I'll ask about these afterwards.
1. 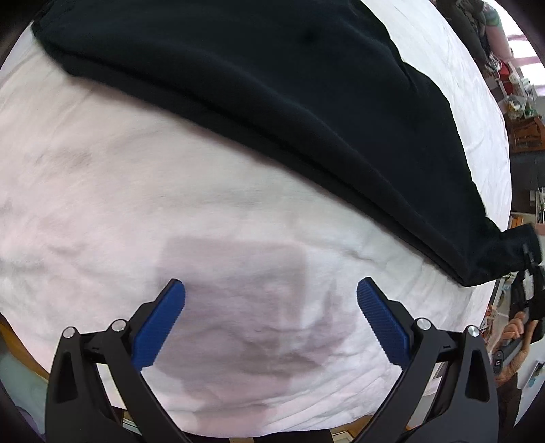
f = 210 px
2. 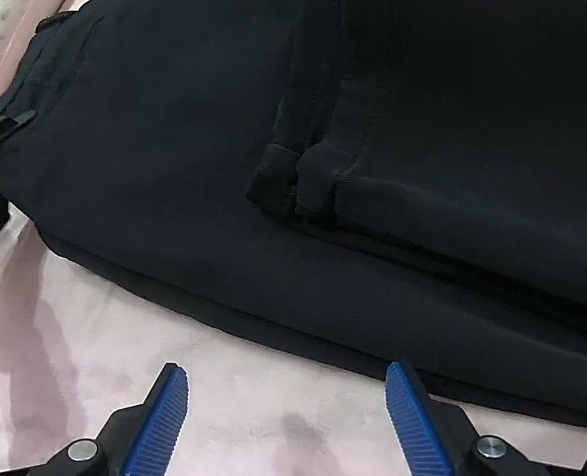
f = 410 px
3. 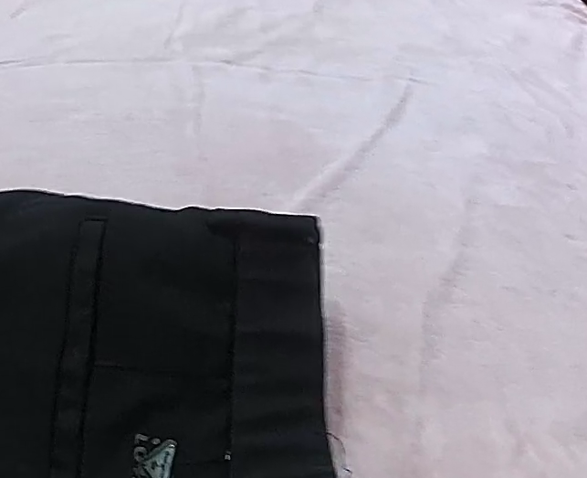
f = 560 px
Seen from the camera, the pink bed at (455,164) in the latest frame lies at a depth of 0.463 m.
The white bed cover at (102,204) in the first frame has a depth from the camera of 0.091 m.
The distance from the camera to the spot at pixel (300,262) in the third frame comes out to 0.273 m.
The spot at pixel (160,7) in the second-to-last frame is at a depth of 0.245 m.
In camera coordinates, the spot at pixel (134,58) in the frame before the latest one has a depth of 0.245 m.
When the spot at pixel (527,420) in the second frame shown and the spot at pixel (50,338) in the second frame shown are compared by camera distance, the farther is the spot at pixel (50,338) in the second frame shown.
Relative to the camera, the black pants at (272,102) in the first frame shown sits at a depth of 0.105 m.
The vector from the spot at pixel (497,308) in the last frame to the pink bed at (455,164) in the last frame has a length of 0.149 m.
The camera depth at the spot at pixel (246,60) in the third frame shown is 0.525 m.
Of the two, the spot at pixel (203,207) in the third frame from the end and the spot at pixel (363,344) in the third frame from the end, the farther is the spot at pixel (363,344) in the third frame from the end.
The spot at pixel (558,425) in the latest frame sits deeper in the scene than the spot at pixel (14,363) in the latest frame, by 0.088 m.
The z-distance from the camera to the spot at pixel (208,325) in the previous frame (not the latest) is 0.195 m.
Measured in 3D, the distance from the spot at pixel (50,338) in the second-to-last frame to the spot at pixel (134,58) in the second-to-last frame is 0.204 m.
